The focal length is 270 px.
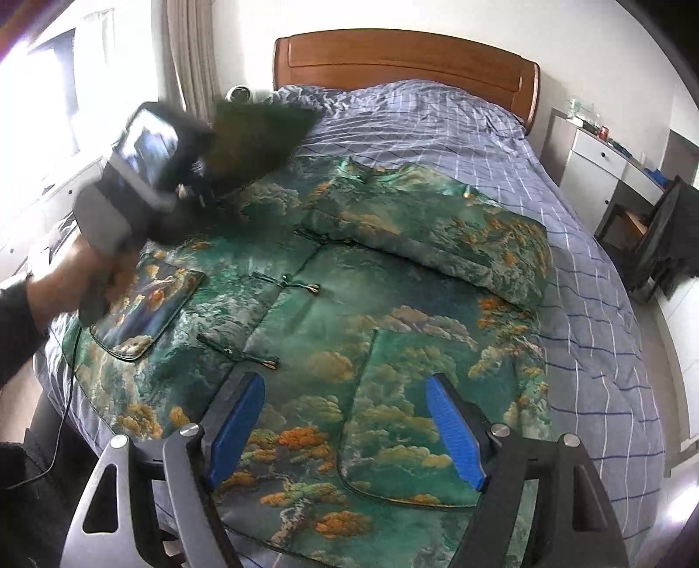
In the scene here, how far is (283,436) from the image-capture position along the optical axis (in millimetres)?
168

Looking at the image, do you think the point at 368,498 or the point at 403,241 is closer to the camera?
the point at 368,498

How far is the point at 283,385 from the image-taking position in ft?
0.637

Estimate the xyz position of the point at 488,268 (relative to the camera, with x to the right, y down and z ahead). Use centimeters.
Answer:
(16.3, -3.8, 27.1)

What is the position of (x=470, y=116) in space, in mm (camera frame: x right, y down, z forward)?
(625, -926, 987)

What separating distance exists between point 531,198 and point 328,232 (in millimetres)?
520

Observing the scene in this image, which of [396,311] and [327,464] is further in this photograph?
[396,311]

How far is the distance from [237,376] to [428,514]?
0.176m

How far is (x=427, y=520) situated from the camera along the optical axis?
12.2cm

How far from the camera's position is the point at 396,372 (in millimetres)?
200

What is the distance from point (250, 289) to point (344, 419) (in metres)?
0.162

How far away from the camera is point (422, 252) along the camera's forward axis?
11.59 inches

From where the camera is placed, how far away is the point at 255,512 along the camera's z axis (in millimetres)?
129

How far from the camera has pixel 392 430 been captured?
17.0 centimetres

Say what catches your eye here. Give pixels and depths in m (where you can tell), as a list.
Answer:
- wooden headboard (402, 57)
- window (57, 88)
- large green jacket (350, 306): 0.249 m
- white nightstand (599, 162)
- blue checked cover (568, 262): 0.332 m

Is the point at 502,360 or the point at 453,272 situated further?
the point at 453,272

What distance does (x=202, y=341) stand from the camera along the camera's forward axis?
0.703 feet

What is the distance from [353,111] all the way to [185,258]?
4.117 feet
